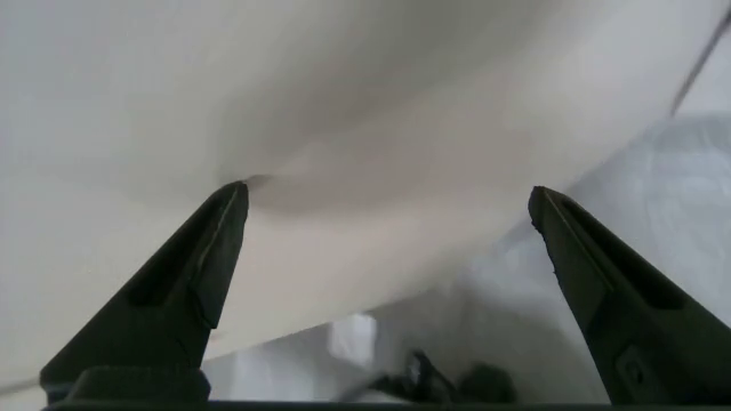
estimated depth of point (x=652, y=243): 0.53 meters.
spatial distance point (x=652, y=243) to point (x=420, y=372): 0.37 meters.
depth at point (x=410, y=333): 0.71 meters.
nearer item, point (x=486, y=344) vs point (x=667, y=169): Point (x=667, y=169).
